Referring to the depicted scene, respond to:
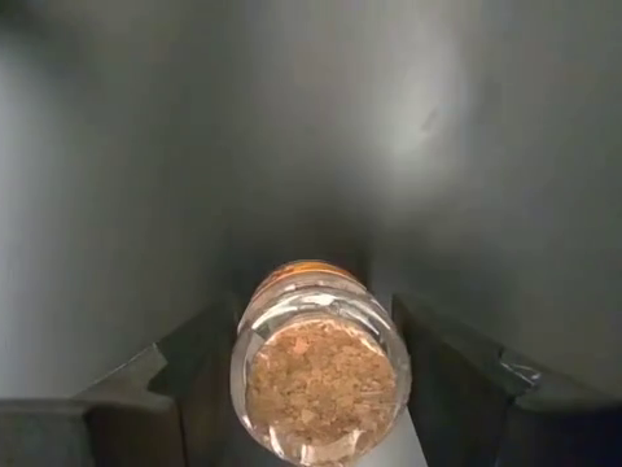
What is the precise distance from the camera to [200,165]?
0.16 m

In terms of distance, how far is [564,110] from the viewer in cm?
14.9

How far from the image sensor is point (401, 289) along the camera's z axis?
0.15 m

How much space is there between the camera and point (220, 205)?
0.16 m

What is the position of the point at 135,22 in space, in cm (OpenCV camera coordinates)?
(-6.7, -8.1, 15.5)

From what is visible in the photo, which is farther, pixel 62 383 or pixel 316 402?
pixel 62 383

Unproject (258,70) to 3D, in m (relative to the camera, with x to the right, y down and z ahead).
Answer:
(-0.020, -0.060, 0.154)

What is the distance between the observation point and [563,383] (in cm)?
6.5

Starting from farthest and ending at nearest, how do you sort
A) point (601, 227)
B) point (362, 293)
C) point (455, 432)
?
point (601, 227), point (362, 293), point (455, 432)

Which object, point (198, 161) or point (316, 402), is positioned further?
point (198, 161)

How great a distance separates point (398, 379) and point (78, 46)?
165 mm

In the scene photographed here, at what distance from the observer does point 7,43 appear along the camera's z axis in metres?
0.16

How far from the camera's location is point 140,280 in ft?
0.53

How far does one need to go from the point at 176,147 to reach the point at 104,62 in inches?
1.74

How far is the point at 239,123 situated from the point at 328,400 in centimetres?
10.8

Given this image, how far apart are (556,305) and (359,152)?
8.7 centimetres

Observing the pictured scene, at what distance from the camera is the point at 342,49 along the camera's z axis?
0.499 feet
